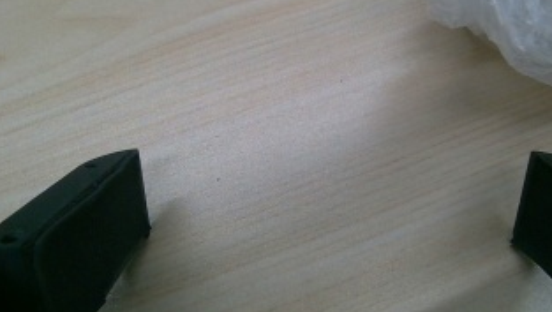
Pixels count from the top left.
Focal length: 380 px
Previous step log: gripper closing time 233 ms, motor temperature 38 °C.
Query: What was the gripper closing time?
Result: The gripper closing time was 233 ms.
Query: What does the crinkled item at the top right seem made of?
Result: Clear, thin plastic
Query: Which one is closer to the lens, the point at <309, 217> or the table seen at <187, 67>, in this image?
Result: the point at <309, 217>
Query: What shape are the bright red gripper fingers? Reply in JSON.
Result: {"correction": "the gripper fingers are black, not bright red", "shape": "blocky and angular"}
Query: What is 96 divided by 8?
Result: 96 divided by 8 is 12.
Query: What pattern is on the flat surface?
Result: It has a pale wood grain of fine, slanting streaks.
